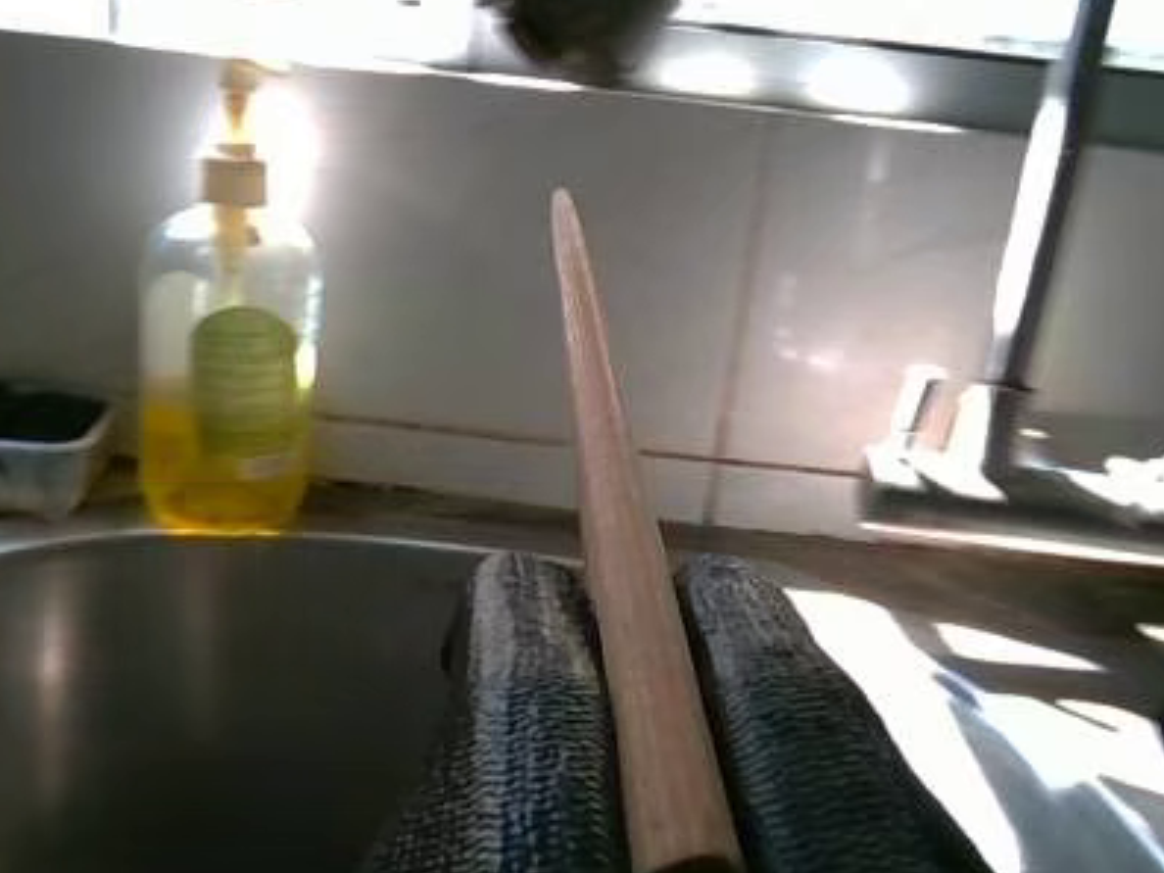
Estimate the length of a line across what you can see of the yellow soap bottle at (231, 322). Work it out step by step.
Real size ≈ 18.7 cm
Endpoints: (228, 533), (235, 63)
Apparent size = √((235 - 228)² + (533 - 63)²) = 470 px
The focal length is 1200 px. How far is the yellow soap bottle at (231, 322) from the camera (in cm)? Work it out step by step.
Depth = focal length × real size / apparent size = 1200 × 18.7 / 470 = 47.7 cm
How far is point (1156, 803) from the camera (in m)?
0.365
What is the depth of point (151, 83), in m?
0.504
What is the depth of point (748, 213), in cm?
51.2
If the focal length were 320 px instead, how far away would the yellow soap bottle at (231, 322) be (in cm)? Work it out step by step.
Depth = focal length × real size / apparent size = 320 × 18.7 / 470 = 12.7 cm
